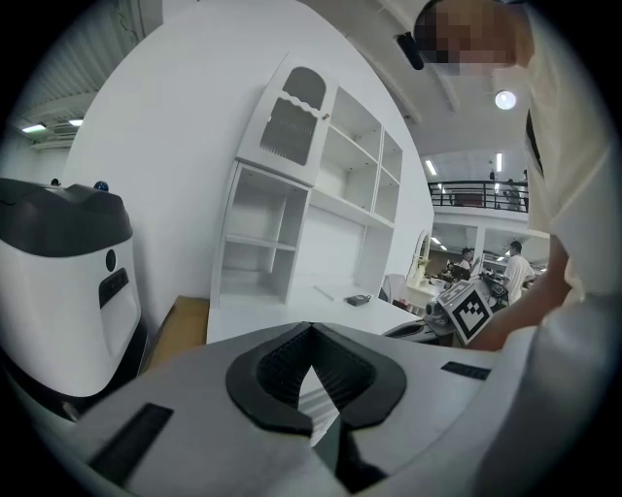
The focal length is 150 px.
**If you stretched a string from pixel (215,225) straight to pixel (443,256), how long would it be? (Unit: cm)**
757.1 centimetres

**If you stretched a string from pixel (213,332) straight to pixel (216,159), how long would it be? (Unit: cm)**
69.6 centimetres

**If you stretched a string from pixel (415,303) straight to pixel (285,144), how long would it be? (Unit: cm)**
207.7 centimetres

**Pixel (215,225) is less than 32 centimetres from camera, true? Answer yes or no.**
no

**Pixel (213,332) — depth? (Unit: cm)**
32.8 centimetres

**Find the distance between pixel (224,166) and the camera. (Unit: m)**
0.565 metres

